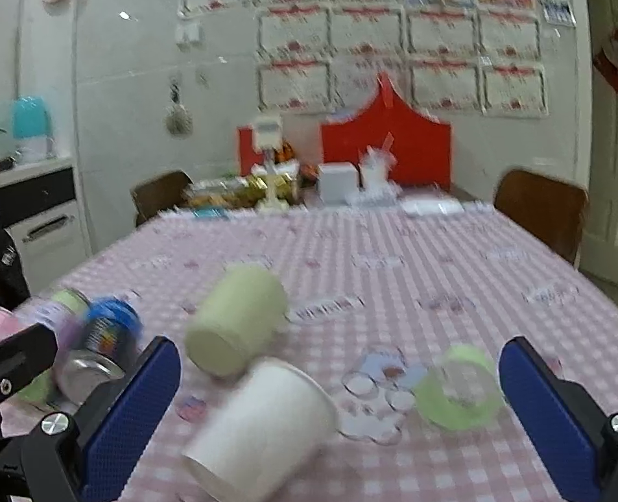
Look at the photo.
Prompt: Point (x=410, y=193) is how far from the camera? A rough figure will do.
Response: Close to 111 centimeters.

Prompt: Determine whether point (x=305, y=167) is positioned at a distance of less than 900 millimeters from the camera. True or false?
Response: False

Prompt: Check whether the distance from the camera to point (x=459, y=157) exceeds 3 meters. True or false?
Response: False

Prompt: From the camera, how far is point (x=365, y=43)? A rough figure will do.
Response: Estimated at 128 centimeters.

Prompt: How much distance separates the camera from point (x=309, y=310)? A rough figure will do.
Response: Looks like 48 centimeters.

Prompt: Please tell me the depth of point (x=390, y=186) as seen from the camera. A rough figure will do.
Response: About 97 centimeters.

